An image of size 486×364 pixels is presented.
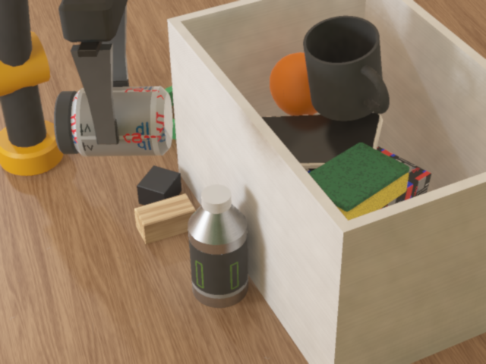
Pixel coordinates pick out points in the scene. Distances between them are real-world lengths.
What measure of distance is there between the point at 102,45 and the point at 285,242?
0.278 m

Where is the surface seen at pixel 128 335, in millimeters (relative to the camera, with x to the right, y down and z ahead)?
(-119, 159, 1012)

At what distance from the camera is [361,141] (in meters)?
1.052

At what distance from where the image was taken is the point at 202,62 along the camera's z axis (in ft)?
3.294

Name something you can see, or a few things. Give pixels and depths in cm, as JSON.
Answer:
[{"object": "block", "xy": [159, 186], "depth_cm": 114.7}, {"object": "jar", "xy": [132, 117], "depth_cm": 82.8}]

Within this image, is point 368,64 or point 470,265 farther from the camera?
point 368,64

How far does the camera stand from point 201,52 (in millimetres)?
1016

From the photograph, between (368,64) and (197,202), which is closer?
(368,64)

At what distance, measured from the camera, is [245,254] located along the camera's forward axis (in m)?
1.014

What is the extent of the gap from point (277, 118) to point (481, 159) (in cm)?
23.4

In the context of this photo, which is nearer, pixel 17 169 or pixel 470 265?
pixel 470 265

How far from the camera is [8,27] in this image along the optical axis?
1067 mm

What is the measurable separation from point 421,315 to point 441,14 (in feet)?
2.259

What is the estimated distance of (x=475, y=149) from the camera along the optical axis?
1045 millimetres

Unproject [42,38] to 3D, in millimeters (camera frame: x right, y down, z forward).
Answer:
(-298, -214, 1453)

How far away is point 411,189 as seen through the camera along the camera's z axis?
3.351 ft

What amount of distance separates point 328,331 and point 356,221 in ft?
0.456

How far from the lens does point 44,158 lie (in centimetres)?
119.7
